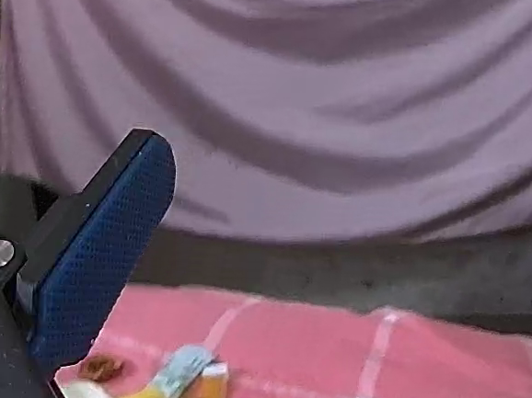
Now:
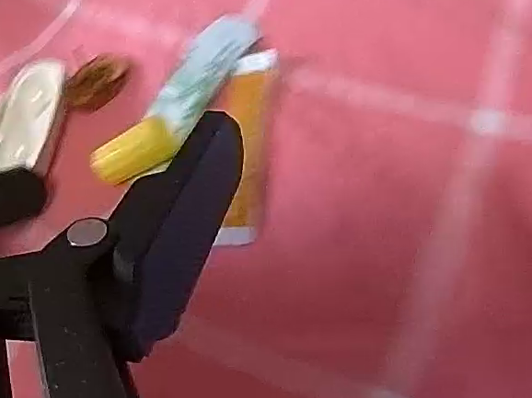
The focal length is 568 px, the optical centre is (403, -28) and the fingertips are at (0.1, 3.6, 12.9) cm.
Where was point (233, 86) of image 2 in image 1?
[202, 381]
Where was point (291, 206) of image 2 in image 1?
out of view
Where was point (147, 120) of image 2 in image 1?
[146, 391]
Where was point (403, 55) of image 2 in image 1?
[308, 371]
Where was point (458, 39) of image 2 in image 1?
[343, 365]
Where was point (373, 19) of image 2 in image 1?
[288, 352]
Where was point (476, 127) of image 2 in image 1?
out of view
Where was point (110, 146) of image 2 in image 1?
out of view
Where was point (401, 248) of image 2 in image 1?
out of view
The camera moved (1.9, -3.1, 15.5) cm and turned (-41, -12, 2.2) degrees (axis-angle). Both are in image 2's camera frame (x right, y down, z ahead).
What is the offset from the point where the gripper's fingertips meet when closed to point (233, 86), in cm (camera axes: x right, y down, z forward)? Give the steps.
Match in image 1: (202, 381)
Lens distortion: too large to triangulate
Estimated depth ≈ 20.3 cm
Right of the camera ≈ -6.4 cm
Down from the camera ≈ 4.3 cm
From the fingertips = (right, down, depth) − fingertips = (-6.4, 4.3, 20.3) − (0.1, 3.6, 12.9) = (-6.5, 0.7, 7.4) cm
Is that point where the fingertips would close? no
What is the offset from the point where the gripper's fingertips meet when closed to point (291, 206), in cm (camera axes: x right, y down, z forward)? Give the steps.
Match in image 1: out of view, so can't triangulate
Estimated depth ≈ 16.1 cm
Right of the camera ≈ -3.4 cm
Down from the camera ≈ 7.2 cm
From the fingertips = (right, down, depth) − fingertips = (-3.4, 7.2, 16.1) − (0.1, 3.6, 12.9) = (-3.5, 3.6, 3.2) cm
Is that point where the fingertips would close? no
